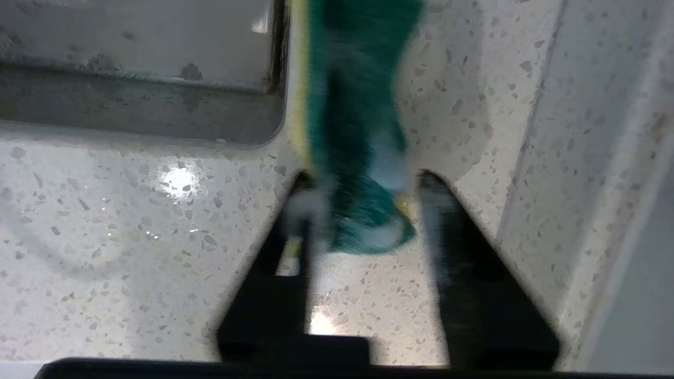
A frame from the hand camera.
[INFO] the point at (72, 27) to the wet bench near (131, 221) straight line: 10 inches
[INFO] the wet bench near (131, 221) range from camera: 6 inches
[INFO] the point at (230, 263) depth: 6 inches
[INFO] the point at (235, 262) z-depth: 6 inches
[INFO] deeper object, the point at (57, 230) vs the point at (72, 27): The point at (72, 27)
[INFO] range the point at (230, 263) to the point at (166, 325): 2 inches
